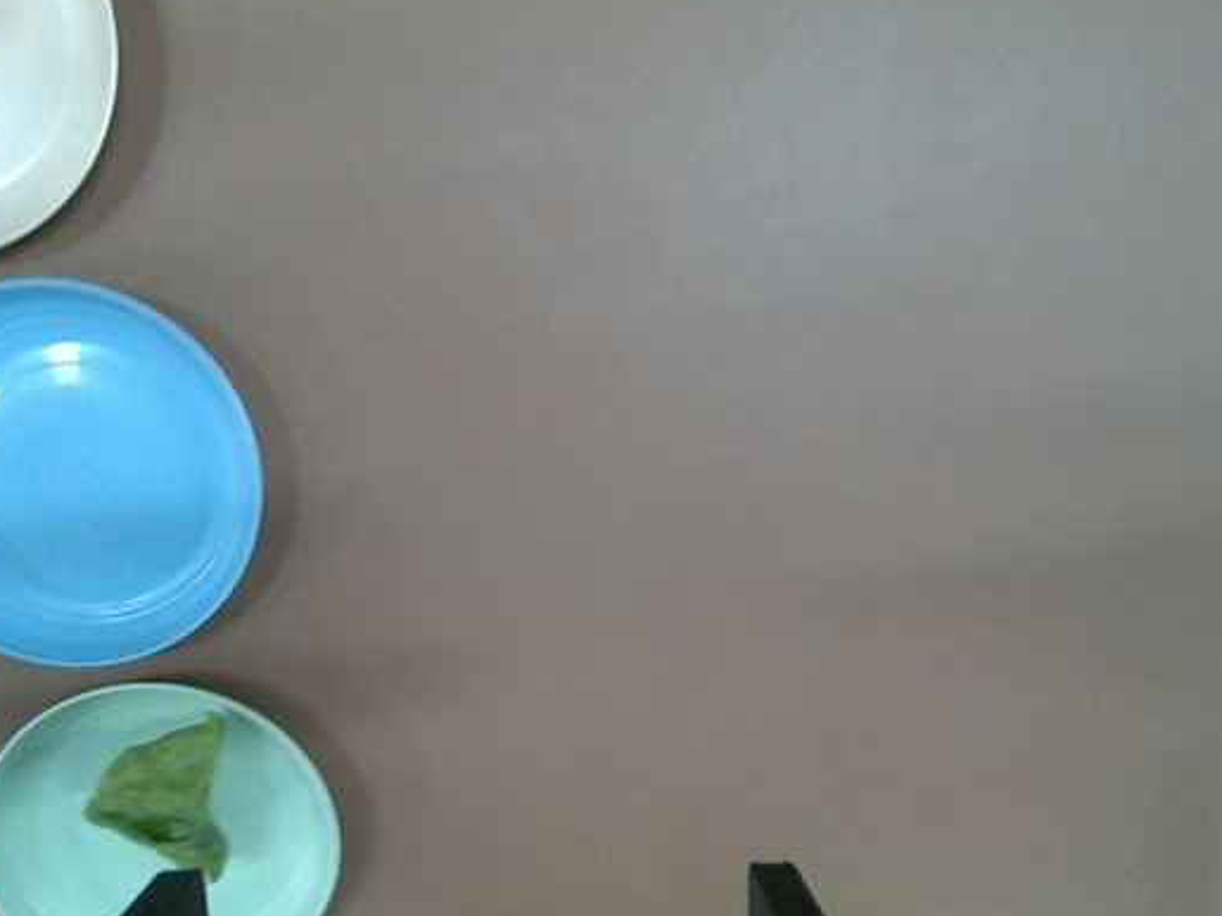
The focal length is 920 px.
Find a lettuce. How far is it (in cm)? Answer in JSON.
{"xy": [162, 793], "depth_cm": 47.2}
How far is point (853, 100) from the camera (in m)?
0.470
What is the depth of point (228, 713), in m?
0.509
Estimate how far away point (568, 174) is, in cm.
47.0
